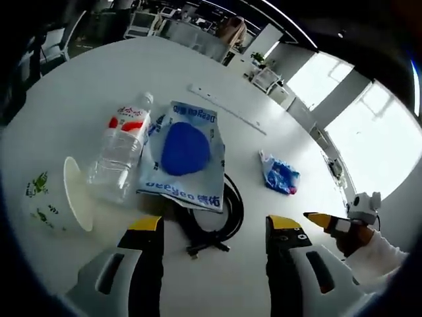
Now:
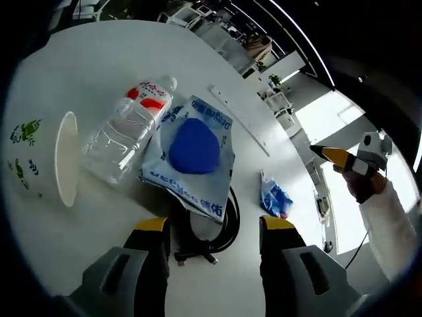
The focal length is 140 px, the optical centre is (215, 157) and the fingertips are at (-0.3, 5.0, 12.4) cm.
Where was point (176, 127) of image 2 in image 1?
[163, 136]
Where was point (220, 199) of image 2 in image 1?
[216, 190]
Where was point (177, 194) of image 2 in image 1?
[173, 196]
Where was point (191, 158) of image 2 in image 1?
[182, 160]
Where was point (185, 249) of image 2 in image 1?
[195, 242]
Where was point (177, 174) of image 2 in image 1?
[172, 178]
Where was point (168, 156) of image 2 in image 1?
[161, 165]
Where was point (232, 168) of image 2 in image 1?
[224, 158]
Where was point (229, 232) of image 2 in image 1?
[235, 217]
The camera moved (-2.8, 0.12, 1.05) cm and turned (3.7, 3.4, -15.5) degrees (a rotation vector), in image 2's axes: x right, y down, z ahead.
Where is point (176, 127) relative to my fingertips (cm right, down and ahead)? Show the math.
In image 1: (163, 136)
Lens distortion: too large to triangulate
Depth by eye ≈ 20.0 cm
Right of the camera ≈ -5.8 cm
Down from the camera ≈ -4.4 cm
From the fingertips = (right, down, depth) - fingertips = (-5.8, -4.4, 20.0) - (-0.3, 5.0, 12.4) = (-5.5, -9.4, 7.6) cm
Between the fingers? no
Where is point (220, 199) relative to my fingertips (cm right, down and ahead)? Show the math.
In image 1: (216, 190)
Lens distortion: small
Without the rotation = (216, 190) rotated by (-3.7, -3.4, 15.5) degrees = (197, 198)
Disparity in x = 197 - 220 = -23 px
Pixels from centre = 197 - 215 = -18 px
Depth = (focal length · move right - pixels from centre · move ahead) / disparity = (140 · (-2.8) - (-18) · 1.05) / (-23) = (-392 - (-18.9)) / (-23) = -373.1 / (-23) = 16.2 cm
Right of the camera ≈ 0.6 cm
Down from the camera ≈ 5.1 cm
From the fingertips = (right, down, depth) - fingertips = (0.6, 5.1, 16.2) - (-0.3, 5.0, 12.4) = (0.9, 0.1, 3.8) cm
Between the fingers? no
